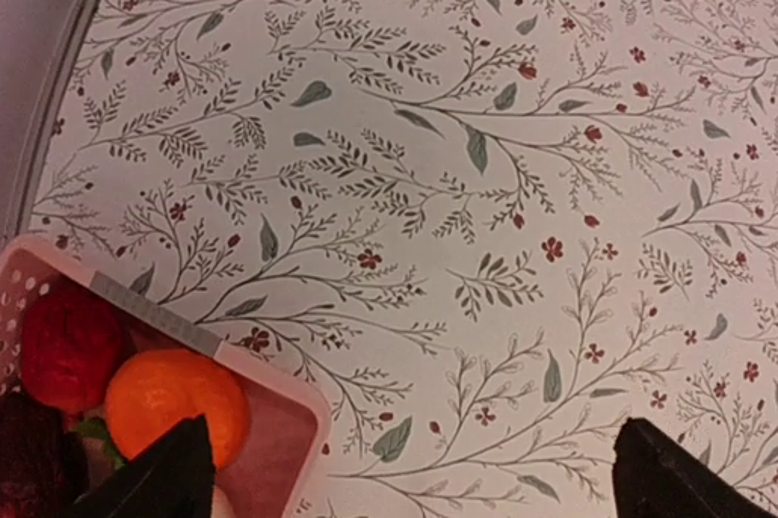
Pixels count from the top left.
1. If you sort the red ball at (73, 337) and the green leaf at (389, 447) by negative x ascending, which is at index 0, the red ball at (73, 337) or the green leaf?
the green leaf
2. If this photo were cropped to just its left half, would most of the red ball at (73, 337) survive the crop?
yes
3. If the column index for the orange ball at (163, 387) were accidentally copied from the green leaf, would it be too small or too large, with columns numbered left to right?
too large
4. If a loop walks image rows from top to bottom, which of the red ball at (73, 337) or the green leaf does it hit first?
the red ball
